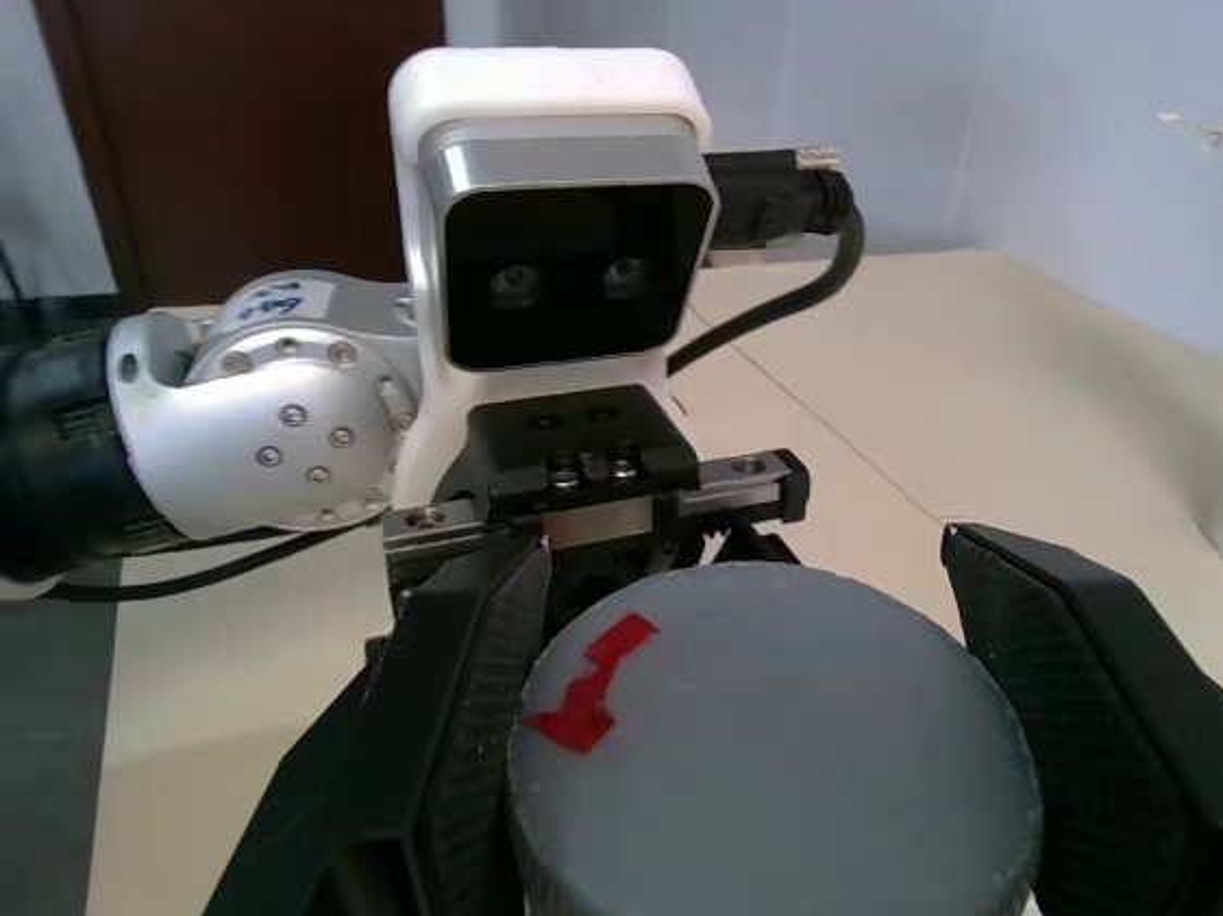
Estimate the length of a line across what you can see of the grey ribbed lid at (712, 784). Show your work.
Actual size ≈ 4.6 cm
Edge pixels: (510, 784), (1036, 784)
Apparent size = 1036 - 510 = 526 px
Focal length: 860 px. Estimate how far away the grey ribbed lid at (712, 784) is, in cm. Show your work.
Distance from the camera = focal length · actual size / apparent size = 860 · 4.6 / 526 = 7.5 cm
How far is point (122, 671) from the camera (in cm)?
33.3
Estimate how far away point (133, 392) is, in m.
0.200
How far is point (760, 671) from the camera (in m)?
0.085
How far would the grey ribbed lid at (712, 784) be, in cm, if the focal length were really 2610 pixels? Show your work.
Distance from the camera = focal length · actual size / apparent size = 2610 · 4.6 / 526 = 22.8 cm
